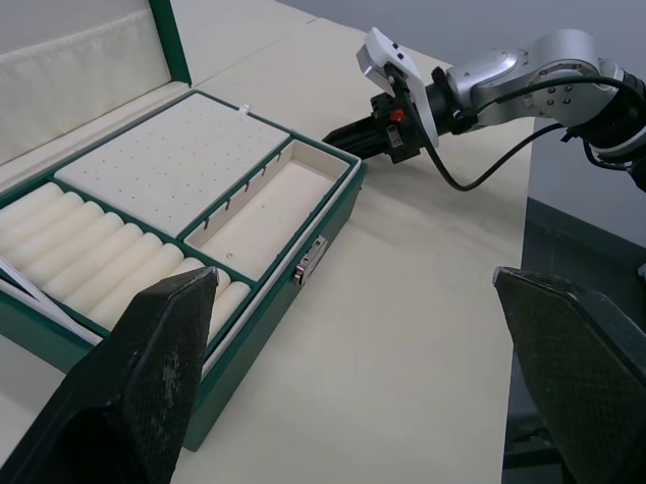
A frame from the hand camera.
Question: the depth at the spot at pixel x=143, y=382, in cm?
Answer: I'd say 6.1 centimeters.

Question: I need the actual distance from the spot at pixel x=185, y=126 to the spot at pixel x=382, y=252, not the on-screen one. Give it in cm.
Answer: Roughly 18.5 centimeters.

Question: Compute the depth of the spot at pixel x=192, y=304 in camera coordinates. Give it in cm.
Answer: 8.5 centimeters from the camera.

